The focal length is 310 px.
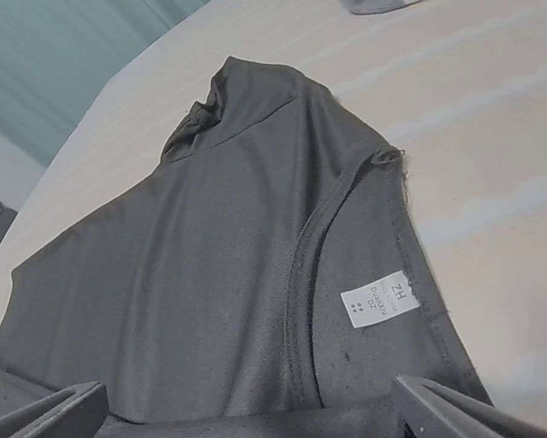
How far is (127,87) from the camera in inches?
34.95

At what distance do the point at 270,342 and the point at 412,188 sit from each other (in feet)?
0.371

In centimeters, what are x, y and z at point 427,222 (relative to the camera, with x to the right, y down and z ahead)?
(7.9, 0.1, 15.4)

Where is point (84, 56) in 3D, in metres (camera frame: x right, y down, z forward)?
(-1.096, -0.977, 1.527)

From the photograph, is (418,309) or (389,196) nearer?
(418,309)

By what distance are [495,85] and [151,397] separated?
0.971 ft

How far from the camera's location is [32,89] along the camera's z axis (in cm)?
166.5

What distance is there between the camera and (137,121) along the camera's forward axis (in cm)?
55.5

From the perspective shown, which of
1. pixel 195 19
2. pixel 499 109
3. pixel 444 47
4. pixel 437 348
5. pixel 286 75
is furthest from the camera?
pixel 195 19

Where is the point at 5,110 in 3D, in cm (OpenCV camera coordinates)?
(-197.4, -83.5, 176.3)

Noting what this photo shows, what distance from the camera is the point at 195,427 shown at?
13.0 cm

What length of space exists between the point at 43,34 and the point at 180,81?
1643mm

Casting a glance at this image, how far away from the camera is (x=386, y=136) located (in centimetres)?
20.0

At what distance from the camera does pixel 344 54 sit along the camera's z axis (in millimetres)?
286

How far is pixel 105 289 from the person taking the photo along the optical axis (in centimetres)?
26.5

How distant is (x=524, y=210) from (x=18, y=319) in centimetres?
56.4

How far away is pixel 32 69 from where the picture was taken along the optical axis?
1547 mm

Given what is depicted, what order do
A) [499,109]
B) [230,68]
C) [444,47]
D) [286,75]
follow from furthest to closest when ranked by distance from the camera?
[230,68] → [286,75] → [444,47] → [499,109]

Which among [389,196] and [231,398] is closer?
[231,398]

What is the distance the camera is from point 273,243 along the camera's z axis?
0.188 m

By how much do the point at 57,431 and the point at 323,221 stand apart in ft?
0.514

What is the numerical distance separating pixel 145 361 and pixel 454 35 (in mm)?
343

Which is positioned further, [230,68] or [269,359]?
[230,68]
